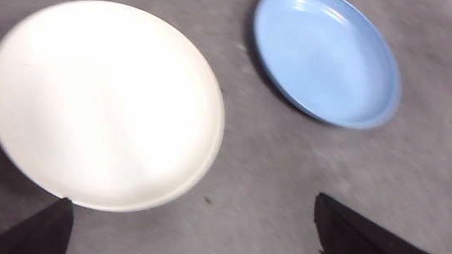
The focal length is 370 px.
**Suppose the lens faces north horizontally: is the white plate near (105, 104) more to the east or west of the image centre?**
west

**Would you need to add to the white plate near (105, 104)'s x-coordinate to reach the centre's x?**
yes

